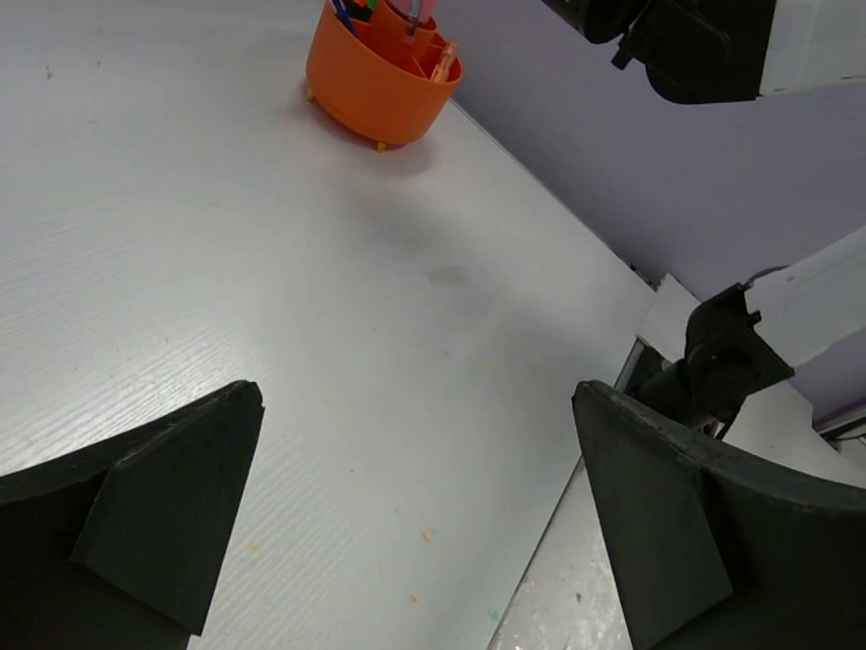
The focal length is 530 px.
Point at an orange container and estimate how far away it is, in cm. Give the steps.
Location: (389, 102)
Opposite edges: (307, 64), (447, 101)
Size in the image = sqrt((447 - 307)^2 + (101 - 64)^2) = 145 px
True size ≈ 14.3 cm
Distance = focal length * true size / size in the image = 530 * 14.3 / 145 = 52.3 cm
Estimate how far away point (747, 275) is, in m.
0.694
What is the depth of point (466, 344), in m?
0.456
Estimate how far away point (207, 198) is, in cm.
40.5
